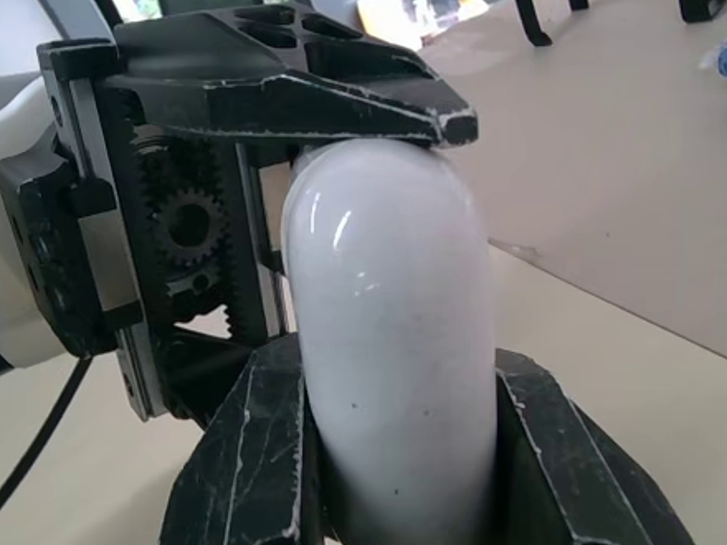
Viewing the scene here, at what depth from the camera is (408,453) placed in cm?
6.4

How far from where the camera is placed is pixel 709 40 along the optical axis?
45.4 cm

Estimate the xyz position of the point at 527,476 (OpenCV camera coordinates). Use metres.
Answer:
(0.016, 0.020, 0.064)

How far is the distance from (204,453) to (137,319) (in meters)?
0.071

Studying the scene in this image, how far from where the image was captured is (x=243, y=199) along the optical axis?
12.5 centimetres

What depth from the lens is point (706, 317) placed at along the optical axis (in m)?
0.269

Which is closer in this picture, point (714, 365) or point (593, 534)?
point (593, 534)

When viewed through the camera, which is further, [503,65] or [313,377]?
[503,65]

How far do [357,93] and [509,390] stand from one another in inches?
1.51

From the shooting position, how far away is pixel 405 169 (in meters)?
0.067

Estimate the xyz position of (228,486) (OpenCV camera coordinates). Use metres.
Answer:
(-0.012, 0.020, 0.059)

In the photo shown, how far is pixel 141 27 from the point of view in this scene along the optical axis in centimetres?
11.6

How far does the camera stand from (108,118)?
4.59 inches

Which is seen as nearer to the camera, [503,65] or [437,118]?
[437,118]

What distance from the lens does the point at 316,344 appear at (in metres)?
0.067

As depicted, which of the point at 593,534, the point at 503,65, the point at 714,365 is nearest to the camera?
the point at 593,534

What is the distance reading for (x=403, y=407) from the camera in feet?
0.207

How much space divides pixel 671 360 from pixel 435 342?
9.04 inches

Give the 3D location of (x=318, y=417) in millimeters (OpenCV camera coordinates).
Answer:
(-5, 15, 68)

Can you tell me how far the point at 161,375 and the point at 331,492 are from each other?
71mm

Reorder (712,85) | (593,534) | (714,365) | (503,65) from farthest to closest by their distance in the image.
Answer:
(503,65) > (712,85) > (714,365) > (593,534)

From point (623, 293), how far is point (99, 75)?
25.0 cm

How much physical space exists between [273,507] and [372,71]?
0.078 m
